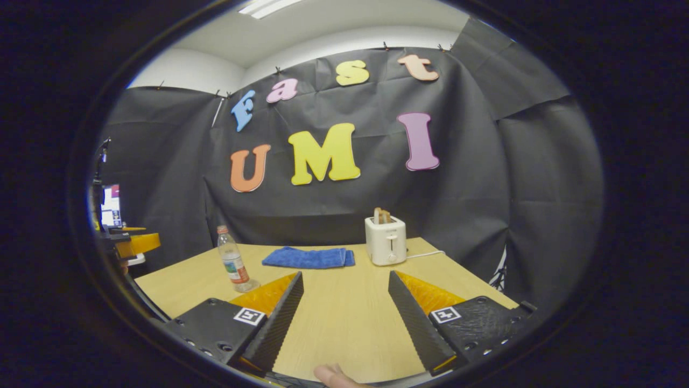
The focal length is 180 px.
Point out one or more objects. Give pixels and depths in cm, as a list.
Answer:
- table (345,323): 31.7 cm

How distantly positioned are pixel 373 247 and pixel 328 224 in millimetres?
328

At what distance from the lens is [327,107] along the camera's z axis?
0.778 meters

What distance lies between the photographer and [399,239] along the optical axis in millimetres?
559

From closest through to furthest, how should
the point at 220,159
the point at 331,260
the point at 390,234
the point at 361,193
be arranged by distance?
1. the point at 390,234
2. the point at 331,260
3. the point at 361,193
4. the point at 220,159

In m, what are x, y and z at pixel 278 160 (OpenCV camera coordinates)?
(-0.340, -0.306, 0.881)

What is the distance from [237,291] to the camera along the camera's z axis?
0.431 meters

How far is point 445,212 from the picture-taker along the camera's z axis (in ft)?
2.312

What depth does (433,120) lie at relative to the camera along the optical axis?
2.097 feet

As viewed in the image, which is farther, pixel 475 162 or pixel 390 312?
pixel 475 162

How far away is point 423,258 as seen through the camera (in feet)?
1.990

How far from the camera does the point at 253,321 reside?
0.208ft

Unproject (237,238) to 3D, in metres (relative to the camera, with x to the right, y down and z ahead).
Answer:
(-0.663, 0.201, 0.977)

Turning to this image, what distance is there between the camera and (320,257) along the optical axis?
70.9 cm

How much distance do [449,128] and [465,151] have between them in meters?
0.138

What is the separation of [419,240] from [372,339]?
66.2 cm

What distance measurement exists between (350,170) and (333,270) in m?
0.494

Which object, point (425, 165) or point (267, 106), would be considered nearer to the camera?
point (425, 165)
